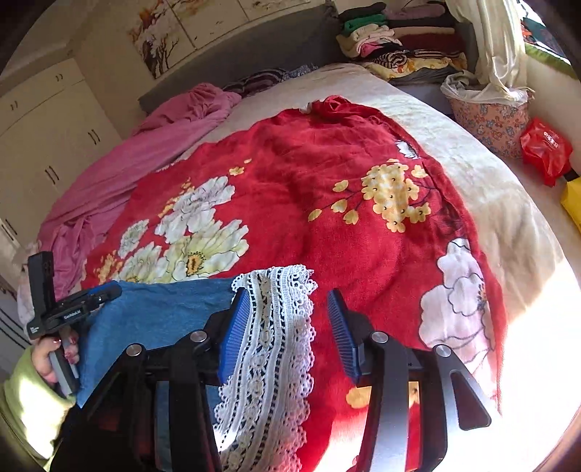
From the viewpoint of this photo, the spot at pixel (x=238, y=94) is 136.4 cm away.
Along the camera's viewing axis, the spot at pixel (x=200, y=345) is 7.3 cm out.
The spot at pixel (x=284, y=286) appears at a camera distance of 15.9 cm.
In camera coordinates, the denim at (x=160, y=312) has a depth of 20.4 cm.
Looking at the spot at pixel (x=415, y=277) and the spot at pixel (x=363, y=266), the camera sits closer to the spot at pixel (x=415, y=277).
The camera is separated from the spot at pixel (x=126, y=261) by 35.1 cm.
